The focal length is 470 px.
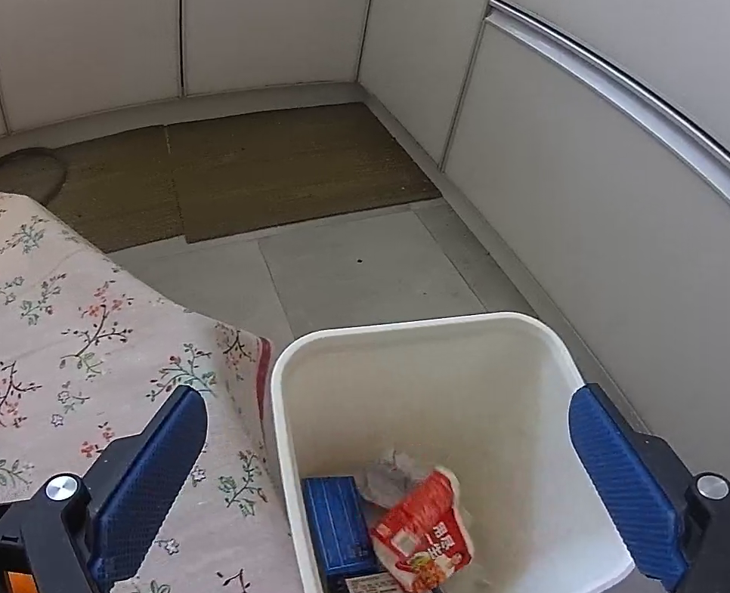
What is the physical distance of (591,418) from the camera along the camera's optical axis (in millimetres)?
97

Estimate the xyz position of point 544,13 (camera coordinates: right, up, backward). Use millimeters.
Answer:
(226, 359, -481)

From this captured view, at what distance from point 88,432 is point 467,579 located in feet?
1.31

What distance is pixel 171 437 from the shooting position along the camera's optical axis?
3.64 inches

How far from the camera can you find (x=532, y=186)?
599 mm

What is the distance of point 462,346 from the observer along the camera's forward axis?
36.1 cm

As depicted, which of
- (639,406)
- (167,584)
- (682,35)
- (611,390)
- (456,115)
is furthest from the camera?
(456,115)

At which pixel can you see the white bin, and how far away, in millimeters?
[542, 334], 352 millimeters

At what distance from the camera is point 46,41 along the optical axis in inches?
24.76

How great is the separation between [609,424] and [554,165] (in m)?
0.54

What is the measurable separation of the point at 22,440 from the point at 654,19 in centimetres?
65.7

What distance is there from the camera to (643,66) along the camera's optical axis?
38.4cm

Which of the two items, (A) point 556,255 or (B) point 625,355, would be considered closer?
(B) point 625,355

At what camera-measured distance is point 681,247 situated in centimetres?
40.6

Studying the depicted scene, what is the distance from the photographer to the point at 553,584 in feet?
1.01

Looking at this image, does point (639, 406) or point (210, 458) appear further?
point (639, 406)

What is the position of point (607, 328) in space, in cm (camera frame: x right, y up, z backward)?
(30.5, -4.4, -53.1)

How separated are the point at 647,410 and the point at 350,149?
0.76m

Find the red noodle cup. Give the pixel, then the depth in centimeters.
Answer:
(424, 530), 39.0 centimeters
